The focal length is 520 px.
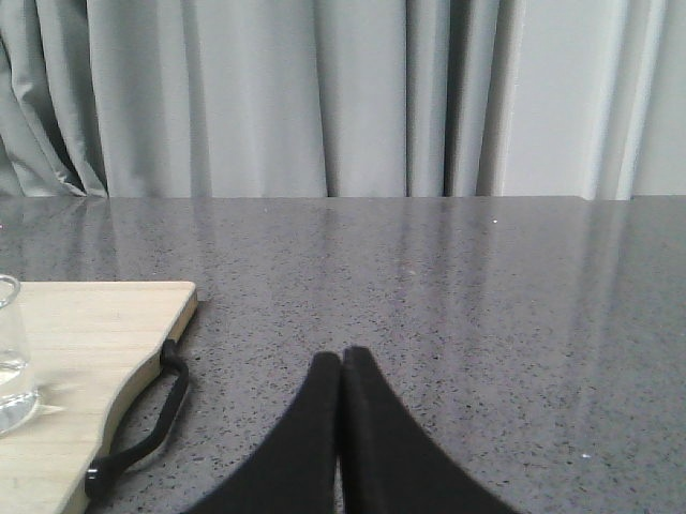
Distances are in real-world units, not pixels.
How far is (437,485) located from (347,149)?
0.662 meters

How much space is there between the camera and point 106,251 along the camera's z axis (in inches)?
20.05

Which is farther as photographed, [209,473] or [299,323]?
[299,323]

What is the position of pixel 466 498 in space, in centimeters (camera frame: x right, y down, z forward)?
(1.5, 3.1, 6.4)

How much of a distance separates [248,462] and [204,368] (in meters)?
0.255

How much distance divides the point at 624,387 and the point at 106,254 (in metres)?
0.439

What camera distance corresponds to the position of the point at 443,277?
451mm

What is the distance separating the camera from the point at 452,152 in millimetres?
724

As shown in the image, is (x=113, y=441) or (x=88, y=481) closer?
(x=88, y=481)

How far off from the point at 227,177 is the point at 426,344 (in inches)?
18.51

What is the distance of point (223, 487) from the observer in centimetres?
6.7

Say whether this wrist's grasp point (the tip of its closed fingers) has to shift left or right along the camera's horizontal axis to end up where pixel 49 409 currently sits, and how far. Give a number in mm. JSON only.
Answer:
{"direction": "left", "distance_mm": 140}

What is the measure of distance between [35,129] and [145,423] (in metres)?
0.536

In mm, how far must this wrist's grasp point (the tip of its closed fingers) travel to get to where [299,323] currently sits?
256

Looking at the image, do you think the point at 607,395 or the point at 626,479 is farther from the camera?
the point at 607,395

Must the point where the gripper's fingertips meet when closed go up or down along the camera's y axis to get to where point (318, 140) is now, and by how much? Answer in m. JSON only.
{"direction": "up", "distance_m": 0.171}

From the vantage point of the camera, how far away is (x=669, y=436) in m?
0.261

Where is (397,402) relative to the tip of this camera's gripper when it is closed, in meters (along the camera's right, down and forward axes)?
(0.008, -0.005, -0.026)

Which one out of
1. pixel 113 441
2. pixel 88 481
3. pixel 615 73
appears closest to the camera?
pixel 88 481

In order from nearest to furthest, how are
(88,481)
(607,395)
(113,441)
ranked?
(88,481)
(113,441)
(607,395)

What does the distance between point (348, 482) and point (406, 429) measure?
0.66 inches

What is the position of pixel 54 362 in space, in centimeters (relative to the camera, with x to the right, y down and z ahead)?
(-15.9, 6.3, 28.7)

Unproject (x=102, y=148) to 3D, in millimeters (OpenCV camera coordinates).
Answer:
(-317, -126, 686)

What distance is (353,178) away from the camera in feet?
2.374

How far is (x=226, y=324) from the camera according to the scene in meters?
0.367

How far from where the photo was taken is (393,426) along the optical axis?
0.271 feet

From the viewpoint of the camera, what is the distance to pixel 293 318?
0.377 metres
